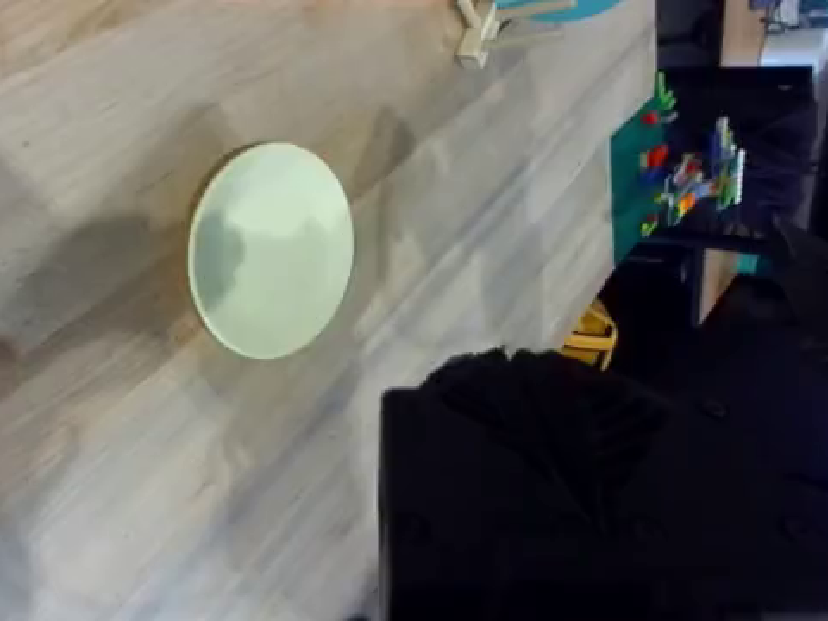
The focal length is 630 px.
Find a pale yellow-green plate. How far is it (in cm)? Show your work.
Pixel: (273, 238)
Opposite edges: (270, 144), (270, 357)
Size in pixels = 357 - 144 = 213 px
Physical size ≈ 11.4 cm
Depth = focal length * physical size / size in pixels = 630 * 11.4 / 213 = 33.7 cm
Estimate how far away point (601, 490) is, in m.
0.13
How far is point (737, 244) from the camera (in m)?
1.50
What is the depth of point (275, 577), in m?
0.39
